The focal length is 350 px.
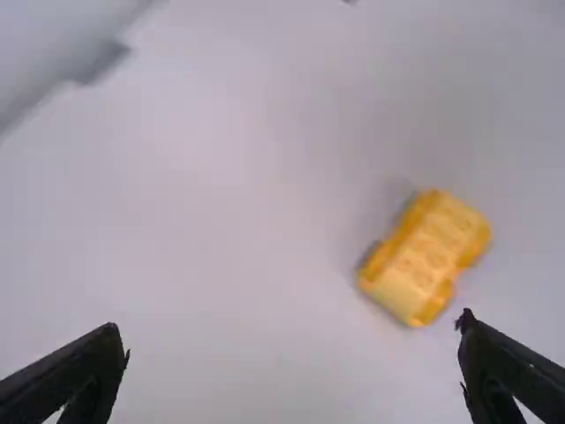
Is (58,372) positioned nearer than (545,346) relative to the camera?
Yes

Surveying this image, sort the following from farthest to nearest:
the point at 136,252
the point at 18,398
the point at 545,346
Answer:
1. the point at 136,252
2. the point at 545,346
3. the point at 18,398

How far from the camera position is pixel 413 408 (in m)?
0.23

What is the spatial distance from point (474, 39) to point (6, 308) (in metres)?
0.48

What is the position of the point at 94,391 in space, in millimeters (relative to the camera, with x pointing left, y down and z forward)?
(47, 42, 82)

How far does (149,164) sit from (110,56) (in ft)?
0.50

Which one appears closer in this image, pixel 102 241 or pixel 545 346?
pixel 545 346

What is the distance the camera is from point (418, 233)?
233mm

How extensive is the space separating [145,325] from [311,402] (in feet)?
0.44

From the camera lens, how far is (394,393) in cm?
23.3

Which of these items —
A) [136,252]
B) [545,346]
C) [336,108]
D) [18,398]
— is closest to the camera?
[18,398]

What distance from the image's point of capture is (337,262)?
26.8 centimetres

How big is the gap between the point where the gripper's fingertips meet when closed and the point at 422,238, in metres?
0.16

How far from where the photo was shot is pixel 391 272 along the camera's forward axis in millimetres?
224

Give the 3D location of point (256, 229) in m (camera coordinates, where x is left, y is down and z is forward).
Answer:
(0.028, 0.011, 0.283)

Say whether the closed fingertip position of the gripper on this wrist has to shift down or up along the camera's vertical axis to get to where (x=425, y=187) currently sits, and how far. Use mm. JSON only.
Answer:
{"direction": "up", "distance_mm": 57}

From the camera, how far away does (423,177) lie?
0.29m

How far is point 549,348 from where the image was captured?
0.777 ft

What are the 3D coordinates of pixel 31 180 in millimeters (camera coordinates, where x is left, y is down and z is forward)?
(240, -32, 316)

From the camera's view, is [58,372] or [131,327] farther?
[131,327]

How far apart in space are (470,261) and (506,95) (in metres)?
0.18

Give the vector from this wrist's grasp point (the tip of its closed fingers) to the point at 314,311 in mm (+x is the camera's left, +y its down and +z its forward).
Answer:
(-18, 37, 162)

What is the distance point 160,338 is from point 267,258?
0.328 ft

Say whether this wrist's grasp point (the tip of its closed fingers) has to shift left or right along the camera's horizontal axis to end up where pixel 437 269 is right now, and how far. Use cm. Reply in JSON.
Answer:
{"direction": "right", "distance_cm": 9.4}

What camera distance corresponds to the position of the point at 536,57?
0.33 metres

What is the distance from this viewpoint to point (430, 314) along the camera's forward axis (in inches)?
8.72

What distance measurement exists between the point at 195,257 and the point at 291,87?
184 mm
